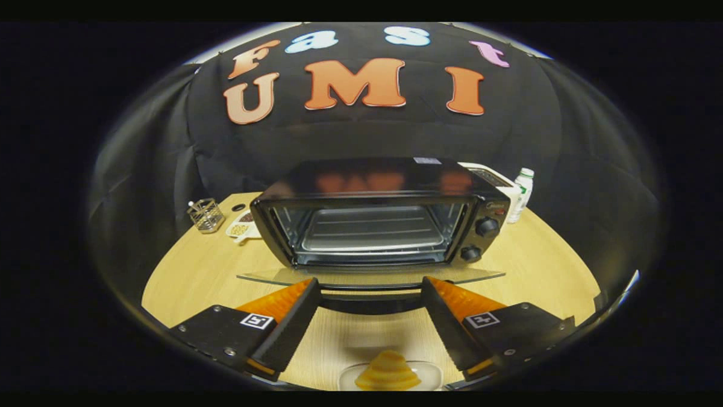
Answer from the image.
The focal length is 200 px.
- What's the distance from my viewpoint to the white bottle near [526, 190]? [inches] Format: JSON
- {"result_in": 15.3}
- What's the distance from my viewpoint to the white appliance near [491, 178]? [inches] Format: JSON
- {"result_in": 17.2}
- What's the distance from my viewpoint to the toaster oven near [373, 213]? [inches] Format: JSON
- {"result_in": 17.6}
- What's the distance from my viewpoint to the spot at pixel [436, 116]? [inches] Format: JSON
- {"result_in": 26.7}
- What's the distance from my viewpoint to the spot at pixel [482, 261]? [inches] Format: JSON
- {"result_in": 14.2}
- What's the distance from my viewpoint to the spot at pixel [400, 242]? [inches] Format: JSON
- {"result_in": 13.5}
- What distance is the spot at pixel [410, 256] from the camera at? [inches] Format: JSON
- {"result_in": 13.2}
